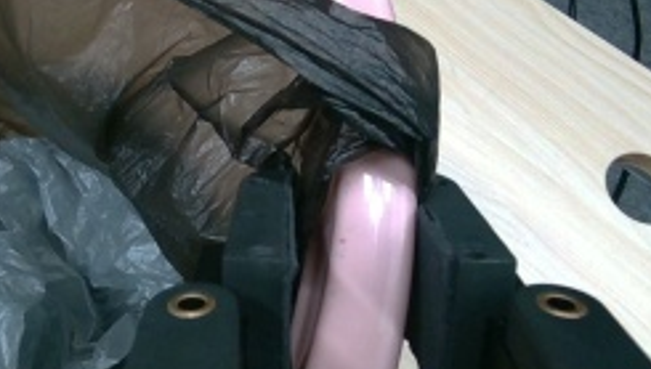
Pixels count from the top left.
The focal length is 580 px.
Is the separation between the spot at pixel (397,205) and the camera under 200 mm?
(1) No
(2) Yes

2

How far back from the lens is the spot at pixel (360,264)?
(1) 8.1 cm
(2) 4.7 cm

1

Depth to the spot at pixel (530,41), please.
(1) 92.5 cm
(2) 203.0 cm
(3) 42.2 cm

3

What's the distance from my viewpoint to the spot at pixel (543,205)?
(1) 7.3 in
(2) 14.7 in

2

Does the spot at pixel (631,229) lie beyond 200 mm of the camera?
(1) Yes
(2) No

1

